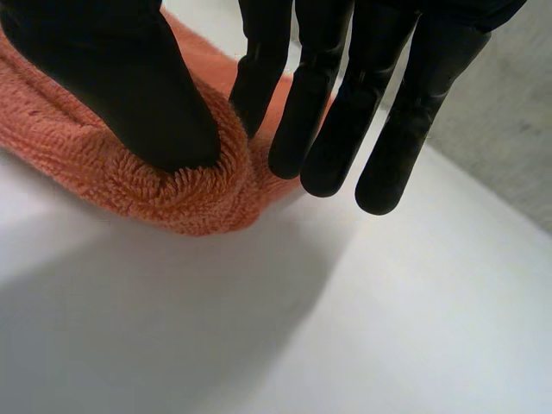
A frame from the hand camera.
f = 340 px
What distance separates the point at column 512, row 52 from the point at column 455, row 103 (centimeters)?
~9.9 cm
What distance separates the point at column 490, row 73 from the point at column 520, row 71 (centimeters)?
~3.9 cm
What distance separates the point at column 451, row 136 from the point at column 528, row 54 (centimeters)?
~15.1 cm
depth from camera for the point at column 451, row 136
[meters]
~0.579 m
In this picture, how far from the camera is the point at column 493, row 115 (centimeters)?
~54.2 cm
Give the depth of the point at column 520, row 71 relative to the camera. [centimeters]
~51.0 cm
